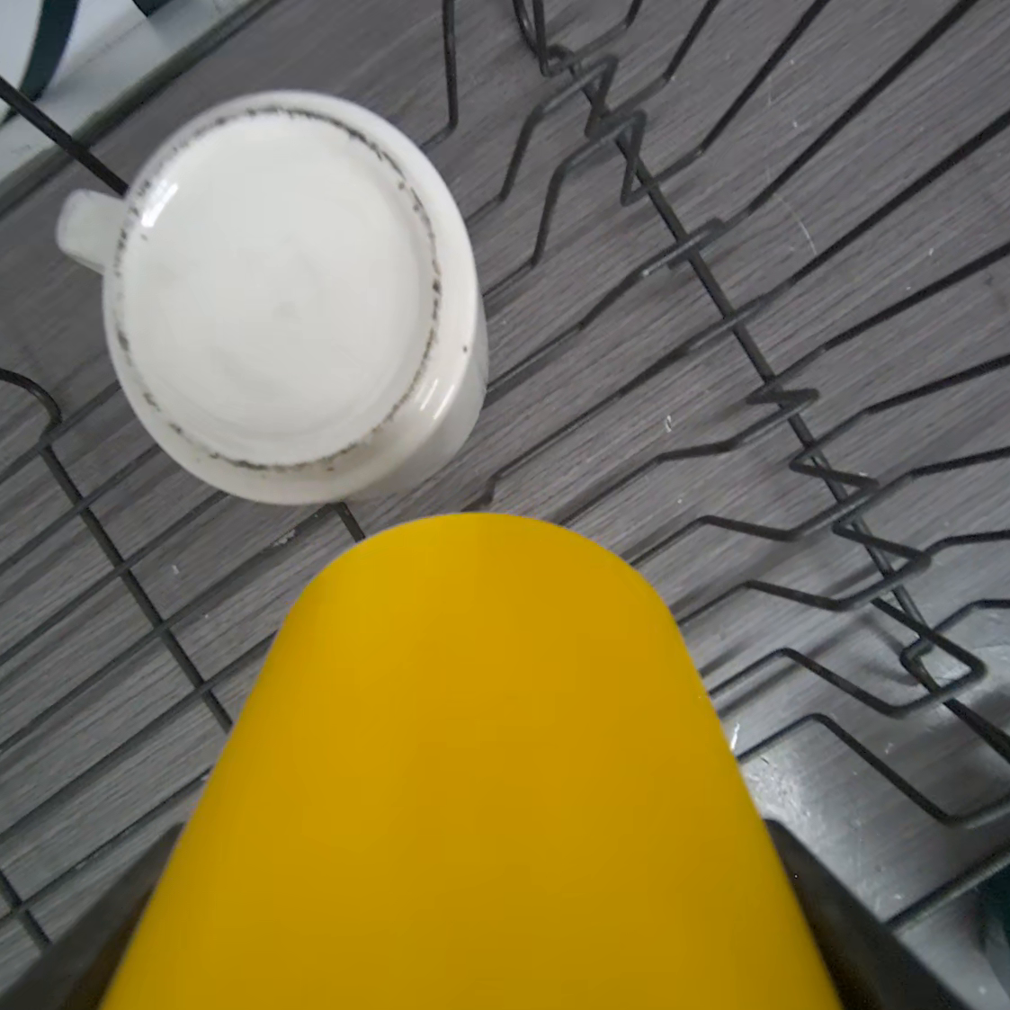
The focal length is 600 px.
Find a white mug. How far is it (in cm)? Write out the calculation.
Position in the image: (281, 256)
Edge pixels: (120, 381), (465, 229)
Size in pixels = √((465 - 120)² + (381 - 229)²) = 377 px
True size ≈ 7.7 cm
Depth = focal length · true size / size in pixels = 600 · 7.7 / 377 = 12.3 cm
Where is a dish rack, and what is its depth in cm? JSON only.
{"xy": [575, 151], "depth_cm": 22.3}
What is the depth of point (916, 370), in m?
0.222
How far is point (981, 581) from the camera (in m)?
0.225
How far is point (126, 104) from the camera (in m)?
0.234
